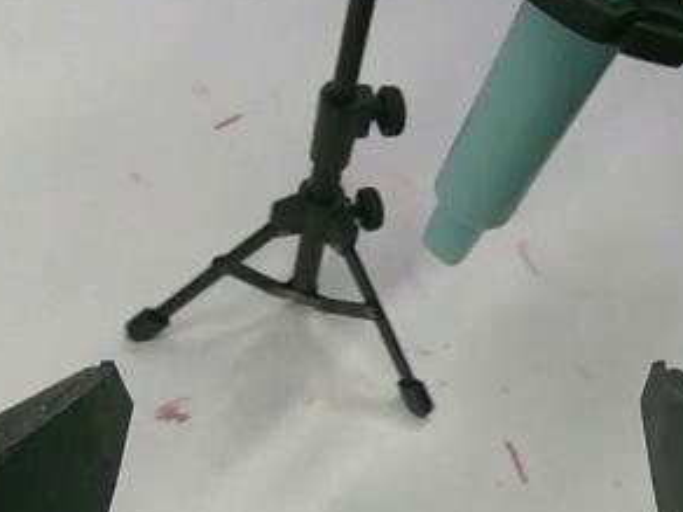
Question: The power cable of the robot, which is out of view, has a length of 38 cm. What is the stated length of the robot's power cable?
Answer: 38 cm

Question: Can you tell how far the tripod stand near (326, 216) is from the camera, in m?
Answer: 0.432 m, roughly.

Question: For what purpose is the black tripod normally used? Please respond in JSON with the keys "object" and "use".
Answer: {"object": "black tripod", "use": "holding equipment steady and upright"}

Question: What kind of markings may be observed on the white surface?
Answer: Scattered reddish streaks and smudges

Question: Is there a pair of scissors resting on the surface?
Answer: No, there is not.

